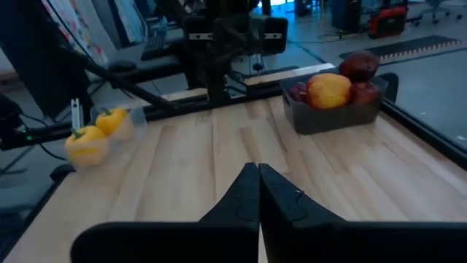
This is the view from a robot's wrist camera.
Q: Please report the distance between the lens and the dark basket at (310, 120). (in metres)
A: Close to 0.482 m.
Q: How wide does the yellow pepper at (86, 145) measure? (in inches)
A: About 3.3 in, judging by the image.
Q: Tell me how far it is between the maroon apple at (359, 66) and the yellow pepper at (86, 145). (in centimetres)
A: That's roughly 57.5 cm.
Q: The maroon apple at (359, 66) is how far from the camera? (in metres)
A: The depth is 0.481 m.
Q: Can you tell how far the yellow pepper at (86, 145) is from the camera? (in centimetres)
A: The depth is 47.6 cm.
